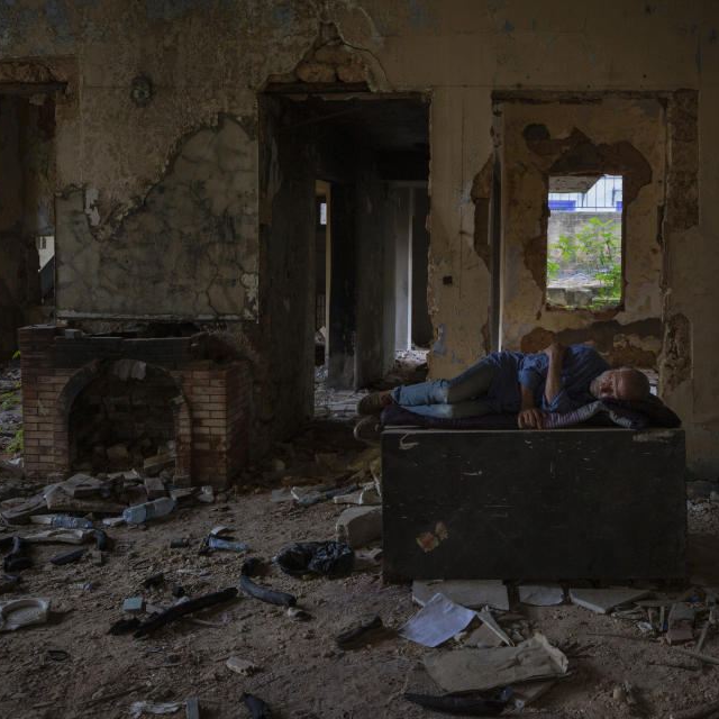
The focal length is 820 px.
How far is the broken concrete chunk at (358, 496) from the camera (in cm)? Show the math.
Edges: (332, 499), (381, 497)
Physical size ≈ 34.0 cm
Apparent size = √((381 − 332)² + (499 − 497)²) = 49 px
Distance from the camera = focal length × physical size ÷ apparent size = 820 × 34.0 ÷ 49 = 569.0 cm
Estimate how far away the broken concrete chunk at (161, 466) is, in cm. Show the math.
Edges: (143, 464), (176, 464)
Physical size ≈ 24.3 cm
Apparent size = 176 − 143 = 33 px
Distance from the camera = focal length × physical size ÷ apparent size = 820 × 24.3 ÷ 33 = 603.8 cm
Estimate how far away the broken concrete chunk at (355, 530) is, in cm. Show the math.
Edges: (334, 527), (382, 527)
Physical size ≈ 28.2 cm
Apparent size = 382 − 334 = 48 px
Distance from the camera = focal length × physical size ÷ apparent size = 820 × 28.2 ÷ 48 = 481.8 cm
